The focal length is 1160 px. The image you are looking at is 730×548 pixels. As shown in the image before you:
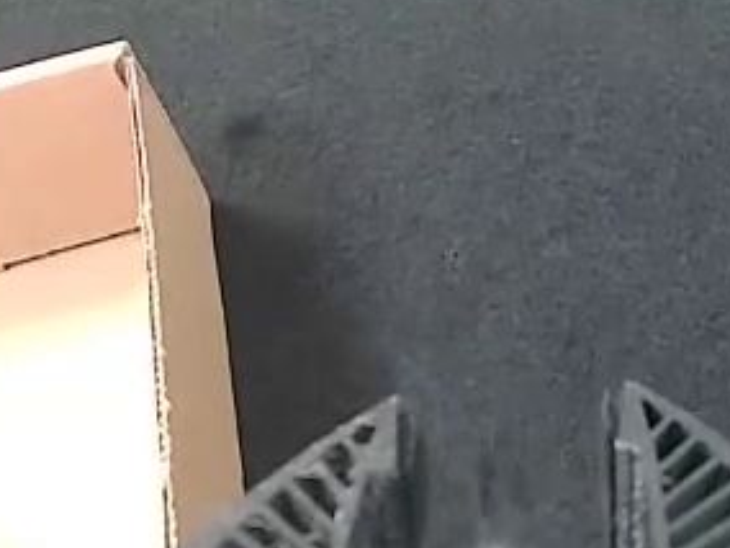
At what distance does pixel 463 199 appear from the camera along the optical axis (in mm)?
260

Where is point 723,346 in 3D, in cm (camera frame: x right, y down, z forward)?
(7.0, 1.4, 22.2)

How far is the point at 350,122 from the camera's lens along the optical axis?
0.283 metres

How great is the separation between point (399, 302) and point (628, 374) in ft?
0.172

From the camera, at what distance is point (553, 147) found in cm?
26.2

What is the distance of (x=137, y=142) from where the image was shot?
0.726ft

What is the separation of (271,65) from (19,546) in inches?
5.16

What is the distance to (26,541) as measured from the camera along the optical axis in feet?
0.770

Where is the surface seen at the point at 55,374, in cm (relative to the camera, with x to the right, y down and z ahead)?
(-6.4, 2.1, 25.6)

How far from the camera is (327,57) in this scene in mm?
298

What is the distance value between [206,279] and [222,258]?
0.060 feet

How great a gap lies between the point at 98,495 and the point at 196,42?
5.10 inches

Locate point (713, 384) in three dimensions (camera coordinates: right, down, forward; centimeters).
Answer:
(6.6, 2.1, 21.8)

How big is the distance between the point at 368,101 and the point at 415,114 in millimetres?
13

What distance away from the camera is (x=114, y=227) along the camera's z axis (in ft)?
0.876

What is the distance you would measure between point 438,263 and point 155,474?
0.071 meters

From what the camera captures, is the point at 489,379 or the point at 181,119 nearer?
the point at 489,379

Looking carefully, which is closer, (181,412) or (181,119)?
(181,412)

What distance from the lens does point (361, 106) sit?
28.5 centimetres

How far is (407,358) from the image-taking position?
24.0 cm
